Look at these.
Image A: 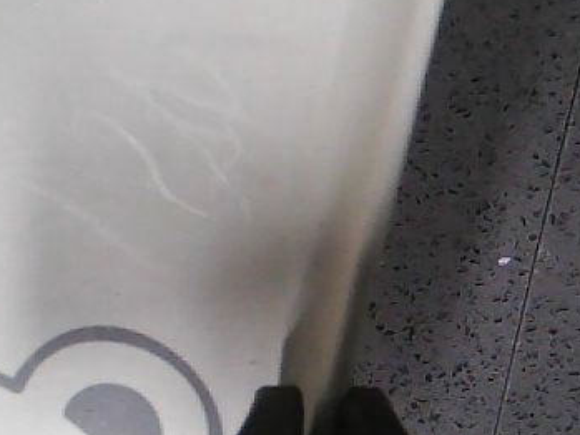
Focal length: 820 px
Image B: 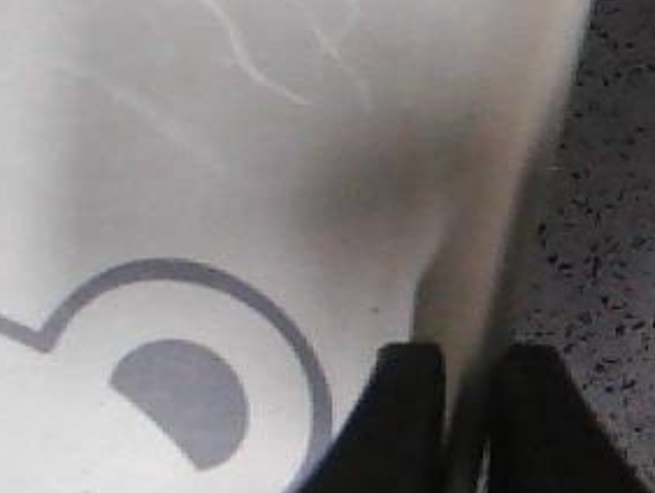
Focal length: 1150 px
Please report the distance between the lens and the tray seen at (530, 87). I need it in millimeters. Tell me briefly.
Estimated at 135 mm.
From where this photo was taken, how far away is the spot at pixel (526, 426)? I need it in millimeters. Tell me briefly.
The spot at pixel (526, 426) sits about 97 mm away.
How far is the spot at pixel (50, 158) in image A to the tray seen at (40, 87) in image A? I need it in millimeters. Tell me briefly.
They're about 12 mm apart.
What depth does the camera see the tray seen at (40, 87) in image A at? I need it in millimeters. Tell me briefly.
It's about 139 mm away.
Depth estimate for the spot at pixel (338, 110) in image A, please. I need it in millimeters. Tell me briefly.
Close to 139 mm.
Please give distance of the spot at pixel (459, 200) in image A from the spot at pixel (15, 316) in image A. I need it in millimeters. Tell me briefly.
Around 162 mm.
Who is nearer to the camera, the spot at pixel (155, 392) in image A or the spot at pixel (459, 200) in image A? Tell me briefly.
the spot at pixel (155, 392) in image A
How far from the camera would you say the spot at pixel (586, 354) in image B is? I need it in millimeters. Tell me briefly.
262 mm.
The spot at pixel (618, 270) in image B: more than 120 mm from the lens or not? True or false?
true
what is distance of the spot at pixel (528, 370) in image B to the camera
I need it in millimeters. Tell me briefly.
It's roughly 108 mm from the lens.
